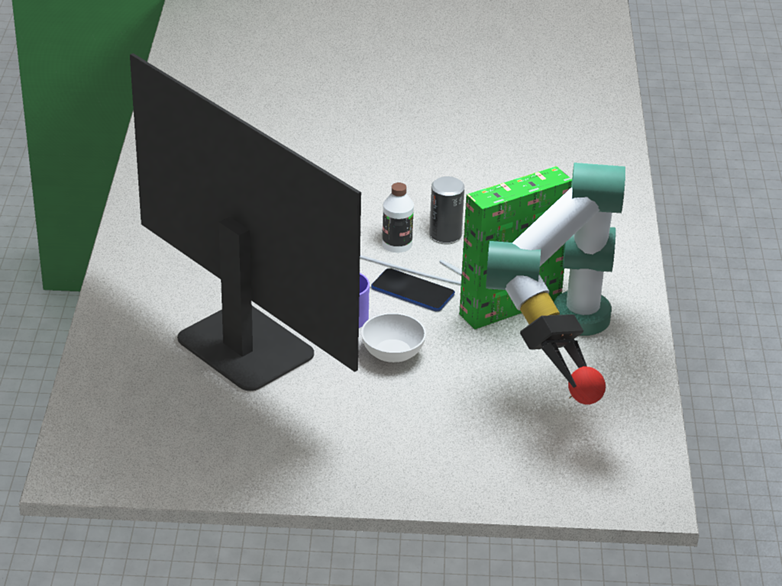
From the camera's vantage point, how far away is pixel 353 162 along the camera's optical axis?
3939 mm

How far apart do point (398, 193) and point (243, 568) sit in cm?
110.2

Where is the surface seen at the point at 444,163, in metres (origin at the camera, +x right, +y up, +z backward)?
(0.114, 0.274, -3.945)

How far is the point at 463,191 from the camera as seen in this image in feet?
11.983

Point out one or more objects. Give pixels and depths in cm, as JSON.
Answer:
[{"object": "monitor", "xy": [248, 232], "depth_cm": 324.3}, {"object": "can", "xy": [447, 209], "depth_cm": 365.6}]

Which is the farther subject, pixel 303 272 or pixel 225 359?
pixel 225 359

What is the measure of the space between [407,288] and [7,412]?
4.966 ft

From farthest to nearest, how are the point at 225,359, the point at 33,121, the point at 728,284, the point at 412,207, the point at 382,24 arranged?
1. the point at 728,284
2. the point at 33,121
3. the point at 382,24
4. the point at 412,207
5. the point at 225,359

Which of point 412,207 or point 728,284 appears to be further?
point 728,284

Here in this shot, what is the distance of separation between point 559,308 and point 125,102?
1653 mm

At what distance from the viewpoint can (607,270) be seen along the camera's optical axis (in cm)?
341.0

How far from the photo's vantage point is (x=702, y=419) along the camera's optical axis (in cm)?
472.0

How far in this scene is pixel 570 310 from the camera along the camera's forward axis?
348.5cm

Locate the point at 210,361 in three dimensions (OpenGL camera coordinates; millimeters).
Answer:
(-327, -124, -3378)

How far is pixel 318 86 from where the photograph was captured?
418.8cm

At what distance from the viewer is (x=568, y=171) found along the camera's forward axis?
12.906ft

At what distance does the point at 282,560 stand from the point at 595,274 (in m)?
1.245

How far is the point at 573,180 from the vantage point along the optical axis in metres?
3.228
